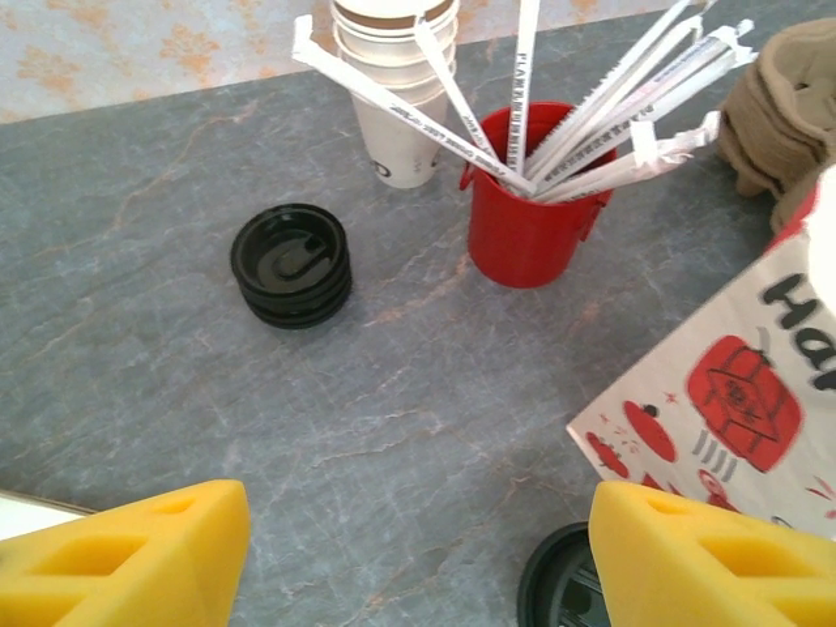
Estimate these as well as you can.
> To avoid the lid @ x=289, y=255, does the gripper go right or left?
right
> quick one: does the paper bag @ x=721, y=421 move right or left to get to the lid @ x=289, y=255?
left
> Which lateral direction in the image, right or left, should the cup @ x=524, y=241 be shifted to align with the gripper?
left
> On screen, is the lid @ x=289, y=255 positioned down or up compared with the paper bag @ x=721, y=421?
up
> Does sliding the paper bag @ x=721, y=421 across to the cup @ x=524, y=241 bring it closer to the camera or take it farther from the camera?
farther
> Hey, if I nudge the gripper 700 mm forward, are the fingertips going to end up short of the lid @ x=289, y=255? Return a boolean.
false
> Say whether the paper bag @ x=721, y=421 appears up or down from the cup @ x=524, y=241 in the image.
down
